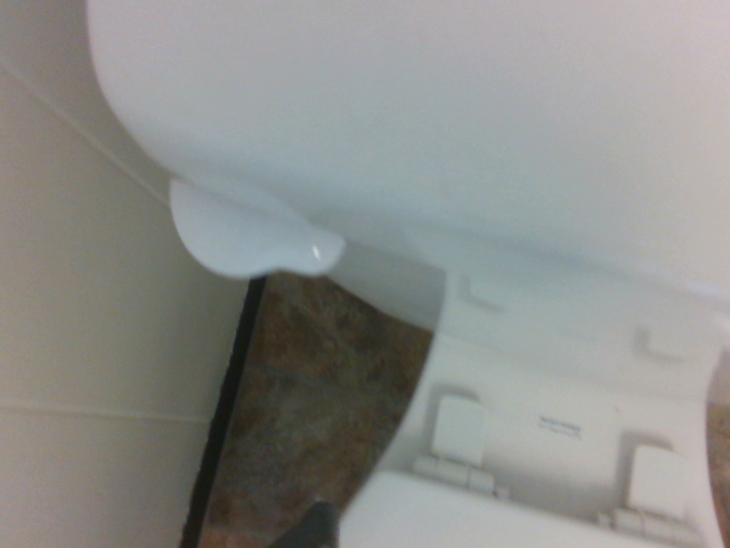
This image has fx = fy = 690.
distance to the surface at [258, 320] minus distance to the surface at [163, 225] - 328 mm
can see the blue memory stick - No
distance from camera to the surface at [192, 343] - 780 mm
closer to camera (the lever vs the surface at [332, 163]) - The surface at [332, 163]
